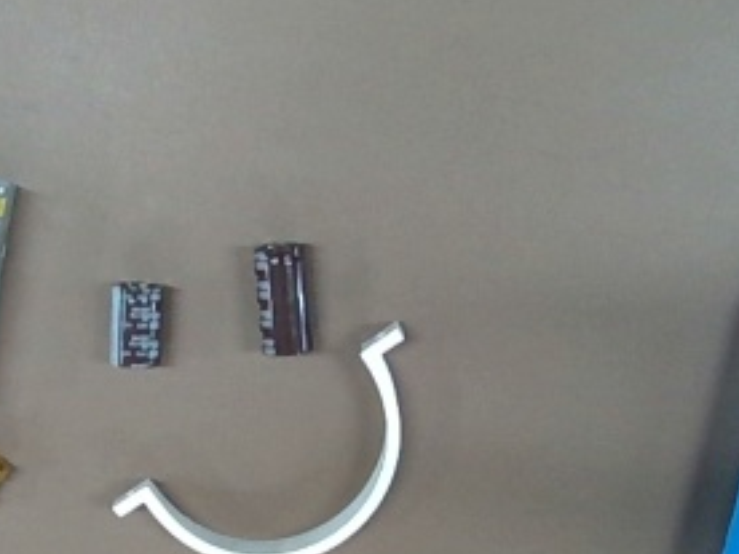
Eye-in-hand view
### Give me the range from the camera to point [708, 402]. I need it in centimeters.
It's about 62.7 centimeters away.

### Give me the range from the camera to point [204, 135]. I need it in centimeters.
It's about 59.1 centimeters away.

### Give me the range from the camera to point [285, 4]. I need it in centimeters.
It's about 58.6 centimeters away.

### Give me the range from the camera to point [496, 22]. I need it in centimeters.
It's about 59.4 centimeters away.

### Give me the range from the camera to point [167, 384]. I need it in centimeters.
It's about 60.7 centimeters away.

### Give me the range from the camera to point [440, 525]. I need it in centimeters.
It's about 62.7 centimeters away.

